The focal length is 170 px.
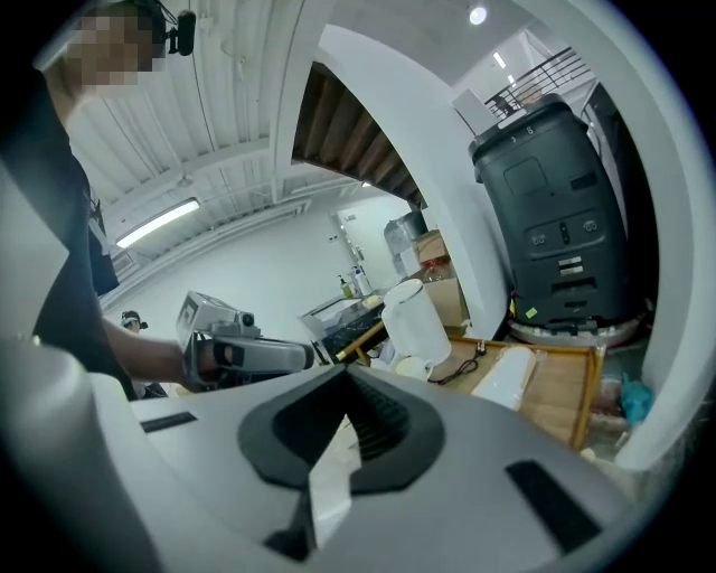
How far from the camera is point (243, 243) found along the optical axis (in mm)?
2881

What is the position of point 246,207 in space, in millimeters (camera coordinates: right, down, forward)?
(-1875, -1425, 2618)

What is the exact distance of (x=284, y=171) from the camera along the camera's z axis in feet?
6.354

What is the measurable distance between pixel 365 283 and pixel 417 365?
0.688 m

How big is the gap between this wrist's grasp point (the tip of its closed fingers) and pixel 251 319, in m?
0.175

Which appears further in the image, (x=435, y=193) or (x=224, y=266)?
(x=224, y=266)

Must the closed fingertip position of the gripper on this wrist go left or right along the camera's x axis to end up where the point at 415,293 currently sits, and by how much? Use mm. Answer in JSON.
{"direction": "right", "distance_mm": 189}

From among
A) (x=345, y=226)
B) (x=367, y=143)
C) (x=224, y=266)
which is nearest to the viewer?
(x=367, y=143)

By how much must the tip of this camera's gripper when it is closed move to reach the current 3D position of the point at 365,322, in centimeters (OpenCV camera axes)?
(6.6, 9.6, 57.8)

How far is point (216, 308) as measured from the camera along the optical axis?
18.0 cm

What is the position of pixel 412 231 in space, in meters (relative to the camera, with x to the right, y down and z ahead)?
(0.725, -0.656, 1.885)

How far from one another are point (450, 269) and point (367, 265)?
2441 mm

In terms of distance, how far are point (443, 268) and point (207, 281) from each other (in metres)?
3.655

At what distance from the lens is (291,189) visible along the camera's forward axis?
2.625 m

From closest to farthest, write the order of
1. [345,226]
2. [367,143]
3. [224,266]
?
1. [367,143]
2. [224,266]
3. [345,226]

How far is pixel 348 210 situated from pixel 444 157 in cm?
311.0

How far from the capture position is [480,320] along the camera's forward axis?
0.748m

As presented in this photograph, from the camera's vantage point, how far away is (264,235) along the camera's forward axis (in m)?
3.032

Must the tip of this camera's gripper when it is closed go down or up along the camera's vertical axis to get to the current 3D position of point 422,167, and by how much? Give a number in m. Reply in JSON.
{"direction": "up", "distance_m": 0.606}

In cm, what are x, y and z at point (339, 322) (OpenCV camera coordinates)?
(-4.9, 15.6, 71.7)

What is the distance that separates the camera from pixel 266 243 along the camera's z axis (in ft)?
9.970

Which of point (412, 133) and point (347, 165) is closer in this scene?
point (412, 133)

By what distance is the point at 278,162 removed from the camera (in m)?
1.707

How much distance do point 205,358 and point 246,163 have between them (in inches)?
101.19

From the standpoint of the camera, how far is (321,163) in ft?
6.545

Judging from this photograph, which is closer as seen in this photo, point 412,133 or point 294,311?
point 412,133

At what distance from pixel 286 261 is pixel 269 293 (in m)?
0.704
